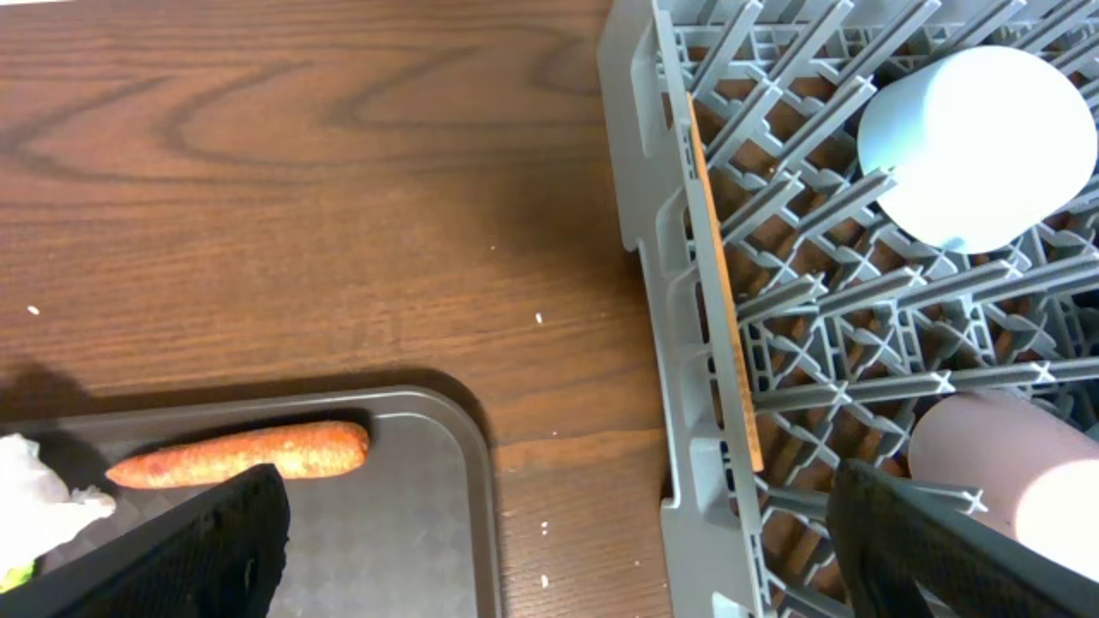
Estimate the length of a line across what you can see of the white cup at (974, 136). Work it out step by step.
True size ≈ 10.2 cm
Endpoints: (937, 63), (1022, 232)
Size in pixels = √((1022 - 937)² + (232 - 63)²) = 189 px
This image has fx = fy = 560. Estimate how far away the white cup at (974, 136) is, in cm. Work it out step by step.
Depth = focal length × true size / size in pixels = 560 × 10.2 / 189 = 30.2 cm
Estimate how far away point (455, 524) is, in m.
0.310
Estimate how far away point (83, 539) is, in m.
0.291
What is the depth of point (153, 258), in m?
0.332
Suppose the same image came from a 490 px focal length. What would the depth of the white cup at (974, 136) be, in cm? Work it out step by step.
Depth = focal length × true size / size in pixels = 490 × 10.2 / 189 = 26.4 cm
